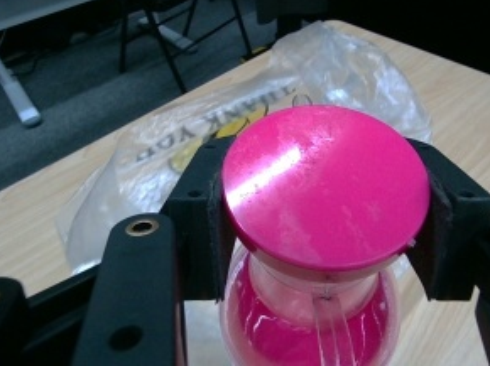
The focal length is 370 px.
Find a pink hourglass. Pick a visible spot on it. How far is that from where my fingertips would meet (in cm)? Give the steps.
Where the fingertips would meet: pixel (316, 170), depth ≈ 11.2 cm
Pink hourglass: pixel (325, 177), depth ≈ 8.0 cm
Ahead = object depth − fingertip depth = 8.0 − 11.2 = -3.2 cm
Right of the fingertips ≈ -0.1 cm
Down from the fingertips ≈ 0.1 cm
Straight-line distance = √(ahead² + right² + down²) = √((-3.2)² + (-0.1)² + 0.1²) = 3.2 cm
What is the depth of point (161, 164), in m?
0.340
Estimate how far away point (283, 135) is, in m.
0.087
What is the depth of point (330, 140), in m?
0.086
